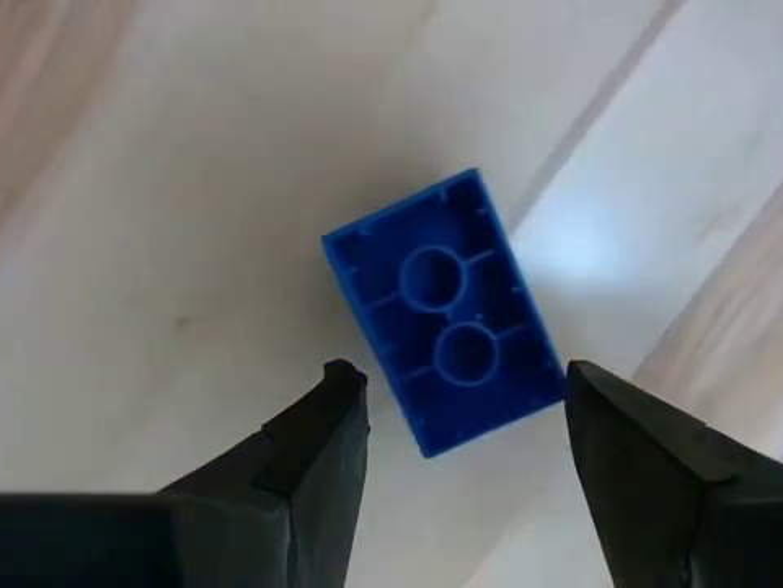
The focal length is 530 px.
gripper aperture needed for the blue block?
[A] 3 mm [B] 15 mm [C] 31 mm [D] 7 mm
[C] 31 mm
What is the depth value of the blue block?
[A] 57 mm [B] 185 mm [C] 103 mm
[C] 103 mm
